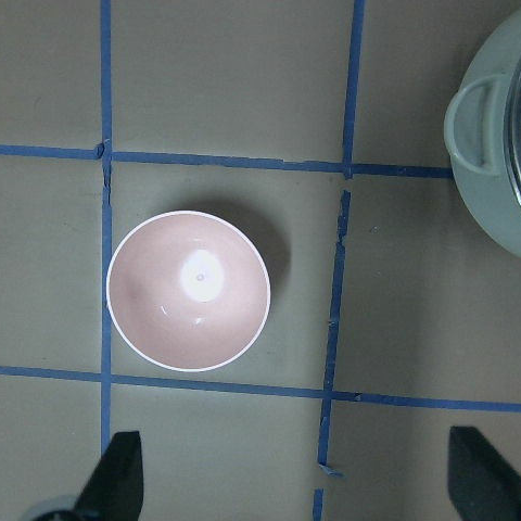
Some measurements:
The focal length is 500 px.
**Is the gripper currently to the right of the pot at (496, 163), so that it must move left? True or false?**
false

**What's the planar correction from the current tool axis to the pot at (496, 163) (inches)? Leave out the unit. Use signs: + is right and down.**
6.4, -4.2

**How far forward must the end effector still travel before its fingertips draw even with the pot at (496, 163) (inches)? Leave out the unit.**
8.6

